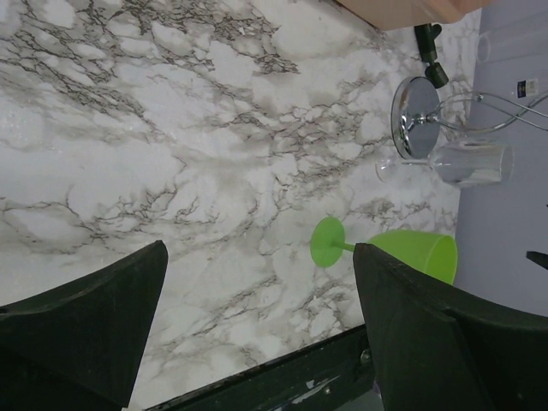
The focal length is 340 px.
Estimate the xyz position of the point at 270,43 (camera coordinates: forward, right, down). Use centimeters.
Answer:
(38.5, -0.7, -19.2)

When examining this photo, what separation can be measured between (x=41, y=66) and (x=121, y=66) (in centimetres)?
5.9

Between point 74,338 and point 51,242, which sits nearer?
point 74,338

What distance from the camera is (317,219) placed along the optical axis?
47.4cm

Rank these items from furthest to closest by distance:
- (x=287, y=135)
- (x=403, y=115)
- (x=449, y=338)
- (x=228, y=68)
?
(x=403, y=115), (x=287, y=135), (x=228, y=68), (x=449, y=338)

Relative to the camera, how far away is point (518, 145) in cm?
72.9

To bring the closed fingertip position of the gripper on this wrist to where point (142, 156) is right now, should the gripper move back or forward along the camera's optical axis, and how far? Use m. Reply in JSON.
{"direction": "forward", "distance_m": 0.159}

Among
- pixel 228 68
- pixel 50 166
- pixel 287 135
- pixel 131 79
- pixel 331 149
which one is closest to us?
pixel 50 166

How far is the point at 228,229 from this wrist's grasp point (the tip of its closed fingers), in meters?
0.234

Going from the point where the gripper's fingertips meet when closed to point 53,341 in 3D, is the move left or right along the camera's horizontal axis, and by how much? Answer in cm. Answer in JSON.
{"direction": "left", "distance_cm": 4.1}

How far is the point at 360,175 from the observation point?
52.7 cm

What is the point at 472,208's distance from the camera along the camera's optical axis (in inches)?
31.24

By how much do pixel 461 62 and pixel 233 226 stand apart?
657mm

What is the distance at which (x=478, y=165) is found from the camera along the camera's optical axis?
0.440 metres

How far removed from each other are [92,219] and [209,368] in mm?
216

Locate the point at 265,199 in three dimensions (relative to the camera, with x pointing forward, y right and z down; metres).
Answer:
(0.409, -0.013, -0.013)

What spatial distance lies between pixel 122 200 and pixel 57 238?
59mm

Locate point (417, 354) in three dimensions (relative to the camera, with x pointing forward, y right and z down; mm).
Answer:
(86, 36, 37)

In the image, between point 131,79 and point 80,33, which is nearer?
point 80,33

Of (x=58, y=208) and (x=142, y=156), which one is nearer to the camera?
(x=58, y=208)

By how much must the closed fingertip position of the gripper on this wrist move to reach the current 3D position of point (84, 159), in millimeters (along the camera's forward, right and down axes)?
(128, -154, -60)

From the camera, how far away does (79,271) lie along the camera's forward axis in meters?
0.285

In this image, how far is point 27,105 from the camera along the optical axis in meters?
0.249

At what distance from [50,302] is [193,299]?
0.953ft

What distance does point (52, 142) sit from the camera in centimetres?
26.2

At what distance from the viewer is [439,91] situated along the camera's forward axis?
669mm

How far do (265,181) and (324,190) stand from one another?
10.7 centimetres
